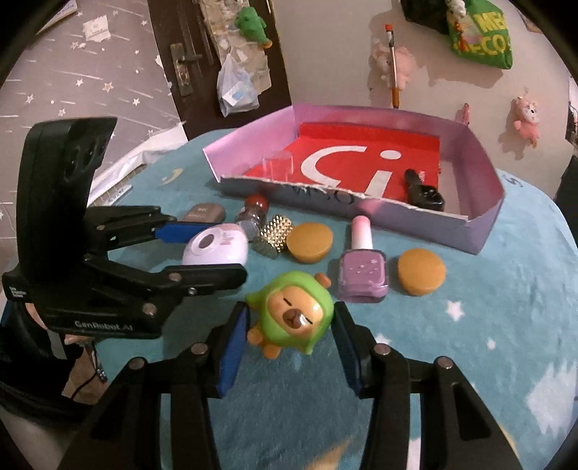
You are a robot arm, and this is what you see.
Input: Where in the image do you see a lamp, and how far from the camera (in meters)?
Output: Not in view.
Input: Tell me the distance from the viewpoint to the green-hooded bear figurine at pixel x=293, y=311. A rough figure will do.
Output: 0.09m.
